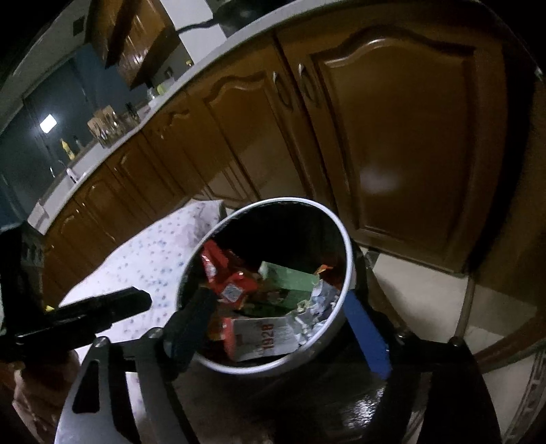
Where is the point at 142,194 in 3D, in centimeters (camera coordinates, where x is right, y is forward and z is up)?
(-101.9, 133.3, 30.1)

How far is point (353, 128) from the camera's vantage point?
405mm

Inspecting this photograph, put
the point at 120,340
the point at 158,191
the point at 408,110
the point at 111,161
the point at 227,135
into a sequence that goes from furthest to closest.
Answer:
1. the point at 158,191
2. the point at 111,161
3. the point at 227,135
4. the point at 408,110
5. the point at 120,340

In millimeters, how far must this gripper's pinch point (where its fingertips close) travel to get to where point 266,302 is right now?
116

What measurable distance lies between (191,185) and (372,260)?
1226 mm

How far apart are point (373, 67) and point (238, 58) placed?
337 mm

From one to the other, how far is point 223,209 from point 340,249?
0.30 meters

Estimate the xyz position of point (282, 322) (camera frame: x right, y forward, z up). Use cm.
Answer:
(0.6, 22.1, -10.0)

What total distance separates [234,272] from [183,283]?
0.228 ft

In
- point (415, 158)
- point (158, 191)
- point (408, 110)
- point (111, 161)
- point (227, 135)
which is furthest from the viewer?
point (158, 191)

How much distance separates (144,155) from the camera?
1.26 m

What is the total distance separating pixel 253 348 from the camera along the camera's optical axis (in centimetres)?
19.1

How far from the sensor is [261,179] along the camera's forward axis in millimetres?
796

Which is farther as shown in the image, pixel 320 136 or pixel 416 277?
pixel 416 277

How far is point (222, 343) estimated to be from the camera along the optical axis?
0.648 ft

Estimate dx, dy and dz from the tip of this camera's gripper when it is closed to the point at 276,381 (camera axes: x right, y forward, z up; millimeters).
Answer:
(-2, 26, -97)

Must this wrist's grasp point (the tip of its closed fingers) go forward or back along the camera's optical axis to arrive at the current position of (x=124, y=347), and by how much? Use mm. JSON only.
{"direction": "back", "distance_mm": 64}

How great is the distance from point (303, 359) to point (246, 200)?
936 millimetres

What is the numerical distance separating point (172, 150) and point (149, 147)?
0.38 meters

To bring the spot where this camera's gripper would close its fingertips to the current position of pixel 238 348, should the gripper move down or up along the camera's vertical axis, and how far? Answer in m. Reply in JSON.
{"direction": "down", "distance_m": 0.077}

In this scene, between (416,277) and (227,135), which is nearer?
(416,277)

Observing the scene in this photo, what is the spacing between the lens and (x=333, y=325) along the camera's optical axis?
0.451 feet

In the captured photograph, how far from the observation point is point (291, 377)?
15.9 cm

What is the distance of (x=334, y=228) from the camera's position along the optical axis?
0.20m

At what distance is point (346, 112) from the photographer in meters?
0.38

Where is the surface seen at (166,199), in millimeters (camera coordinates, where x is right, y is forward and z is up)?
(-884, 1496, 274)

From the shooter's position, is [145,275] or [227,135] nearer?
[145,275]
